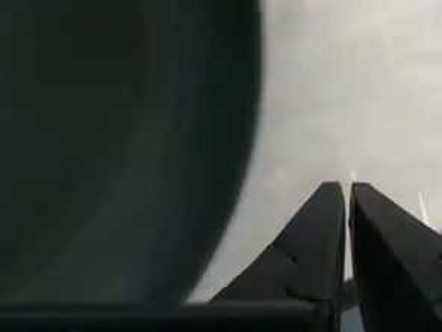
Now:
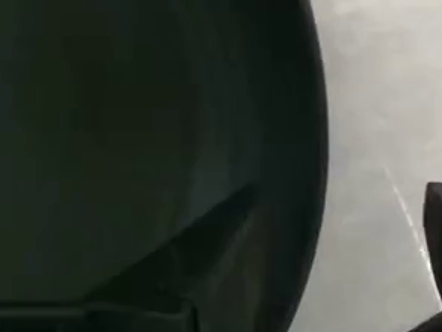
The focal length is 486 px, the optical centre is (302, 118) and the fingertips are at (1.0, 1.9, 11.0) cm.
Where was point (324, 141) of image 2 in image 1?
[258, 97]
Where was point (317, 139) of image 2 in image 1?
[250, 98]
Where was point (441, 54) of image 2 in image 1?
[403, 45]
